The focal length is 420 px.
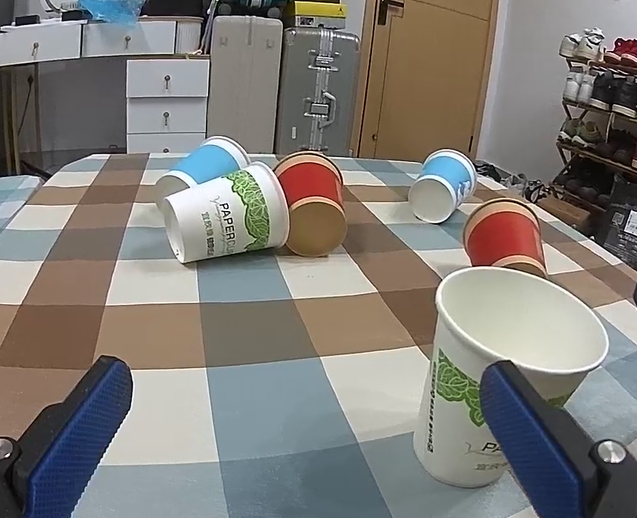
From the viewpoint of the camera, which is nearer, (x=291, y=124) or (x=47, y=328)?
(x=47, y=328)

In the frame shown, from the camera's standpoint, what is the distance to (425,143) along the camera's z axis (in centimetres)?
254.5

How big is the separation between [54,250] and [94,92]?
6.164ft

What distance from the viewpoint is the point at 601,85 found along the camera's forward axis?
1403mm

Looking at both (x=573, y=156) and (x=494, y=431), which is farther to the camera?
(x=573, y=156)

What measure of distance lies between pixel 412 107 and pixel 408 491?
8.308 ft

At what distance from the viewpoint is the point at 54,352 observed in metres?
0.21

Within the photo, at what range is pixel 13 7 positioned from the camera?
1.39 meters

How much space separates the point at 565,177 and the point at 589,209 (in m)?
0.26

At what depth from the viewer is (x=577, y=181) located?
1.70 m

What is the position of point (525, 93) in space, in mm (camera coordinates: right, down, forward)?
(1284, -1000, 2207)

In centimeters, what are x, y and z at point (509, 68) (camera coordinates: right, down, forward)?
(125.1, -121.5, 230.6)

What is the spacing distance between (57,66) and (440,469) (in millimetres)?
2250

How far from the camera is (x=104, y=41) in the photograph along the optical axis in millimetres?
1343

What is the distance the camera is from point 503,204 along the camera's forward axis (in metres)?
0.33

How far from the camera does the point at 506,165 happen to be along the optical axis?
8.189 ft

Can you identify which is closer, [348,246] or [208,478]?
[208,478]

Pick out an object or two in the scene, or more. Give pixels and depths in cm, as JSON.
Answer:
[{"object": "shoe rack", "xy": [622, 111], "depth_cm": 131.0}, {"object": "checked table", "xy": [248, 329], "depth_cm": 25.8}]
